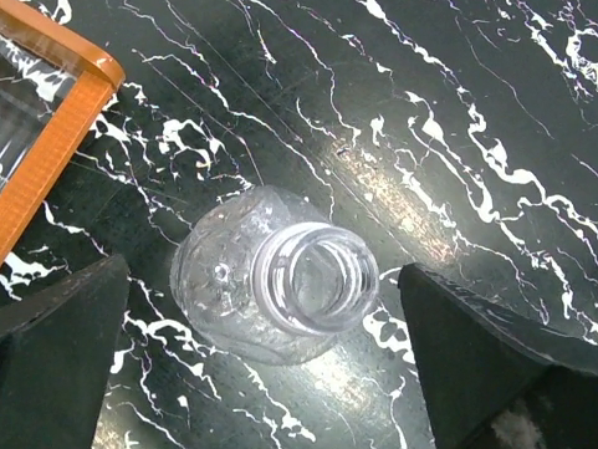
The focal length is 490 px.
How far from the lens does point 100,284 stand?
126 millimetres

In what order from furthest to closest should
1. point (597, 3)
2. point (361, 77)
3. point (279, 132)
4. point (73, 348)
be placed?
point (597, 3)
point (361, 77)
point (279, 132)
point (73, 348)

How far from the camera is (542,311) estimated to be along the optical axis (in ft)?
1.29

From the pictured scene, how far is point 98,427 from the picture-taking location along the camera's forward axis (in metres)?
0.28

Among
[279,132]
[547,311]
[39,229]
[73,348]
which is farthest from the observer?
[547,311]

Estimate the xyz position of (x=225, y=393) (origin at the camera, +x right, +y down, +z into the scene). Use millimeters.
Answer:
(-47, 108, 311)

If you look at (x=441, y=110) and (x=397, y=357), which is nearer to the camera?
(x=397, y=357)

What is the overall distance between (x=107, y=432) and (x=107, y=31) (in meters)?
0.26

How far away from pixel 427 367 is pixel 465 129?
299 mm

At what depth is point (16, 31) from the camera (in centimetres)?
27.9

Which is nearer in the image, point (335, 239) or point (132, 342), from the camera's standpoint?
point (335, 239)

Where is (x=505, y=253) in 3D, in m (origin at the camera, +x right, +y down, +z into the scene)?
(0.162, 0.022, 0.391)

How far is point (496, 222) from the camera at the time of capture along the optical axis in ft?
1.28

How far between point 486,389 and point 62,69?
0.30 meters

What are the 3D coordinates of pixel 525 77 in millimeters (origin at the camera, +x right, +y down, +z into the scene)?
(193, -126, 420)

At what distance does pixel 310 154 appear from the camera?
0.35 m

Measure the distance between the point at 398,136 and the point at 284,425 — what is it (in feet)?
0.73

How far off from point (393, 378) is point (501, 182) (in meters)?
0.18

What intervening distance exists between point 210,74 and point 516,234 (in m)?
0.27

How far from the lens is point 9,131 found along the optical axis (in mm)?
288

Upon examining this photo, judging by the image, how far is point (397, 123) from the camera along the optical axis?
1.231ft

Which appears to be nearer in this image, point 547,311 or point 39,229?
point 39,229

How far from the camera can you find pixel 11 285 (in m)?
0.28
